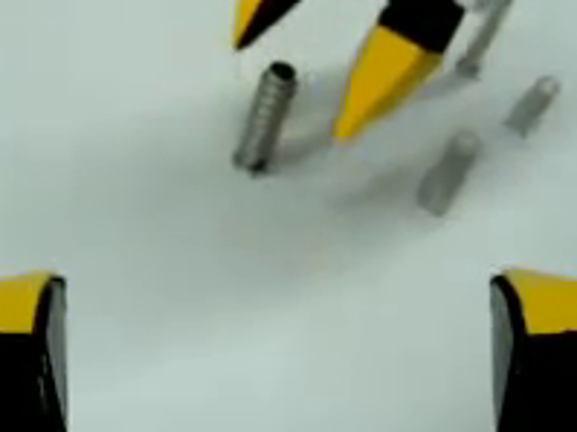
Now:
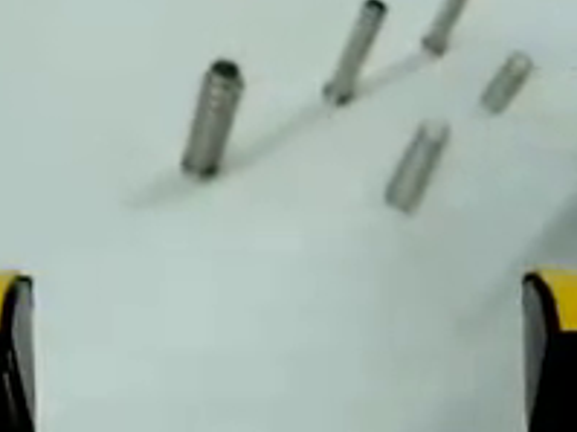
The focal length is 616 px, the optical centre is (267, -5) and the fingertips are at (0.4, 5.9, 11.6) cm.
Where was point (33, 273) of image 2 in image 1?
[66, 274]
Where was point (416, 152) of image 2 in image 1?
[447, 163]
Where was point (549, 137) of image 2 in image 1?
[575, 154]
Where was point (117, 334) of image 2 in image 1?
[156, 318]
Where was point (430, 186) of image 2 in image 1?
[460, 195]
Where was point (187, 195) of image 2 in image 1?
[231, 190]
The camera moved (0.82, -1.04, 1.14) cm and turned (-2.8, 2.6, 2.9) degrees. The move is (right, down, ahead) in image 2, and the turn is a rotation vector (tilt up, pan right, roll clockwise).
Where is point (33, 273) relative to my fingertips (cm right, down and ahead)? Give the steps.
Match in image 1: (66, 274)
Lens distortion: too large to triangulate
Depth by eye ~ 19.1 cm
Right of the camera ~ -8.3 cm
Down from the camera ~ 9.9 cm
Offset = (right, down, depth) - fingertips = (-8.3, 9.9, 19.1) - (0.4, 5.9, 11.6) = (-8.7, 4.0, 7.5) cm
Between the fingers? no
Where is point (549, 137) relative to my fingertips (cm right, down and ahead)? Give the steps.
Match in image 1: (575, 154)
Lens distortion: too large to triangulate
Depth by eye ~ 31.2 cm
Right of the camera ~ 15.7 cm
Down from the camera ~ 8.0 cm
Offset = (right, down, depth) - fingertips = (15.7, 8.0, 31.2) - (0.4, 5.9, 11.6) = (15.3, 2.1, 19.6) cm
Between the fingers? no
